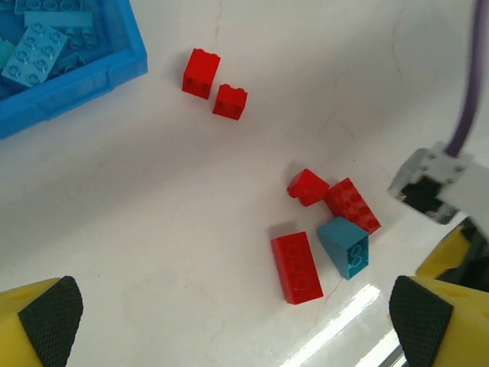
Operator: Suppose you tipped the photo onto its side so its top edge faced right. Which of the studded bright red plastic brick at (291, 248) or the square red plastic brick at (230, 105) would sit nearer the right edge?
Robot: the square red plastic brick
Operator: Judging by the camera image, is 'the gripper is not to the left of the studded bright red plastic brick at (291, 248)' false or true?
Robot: false
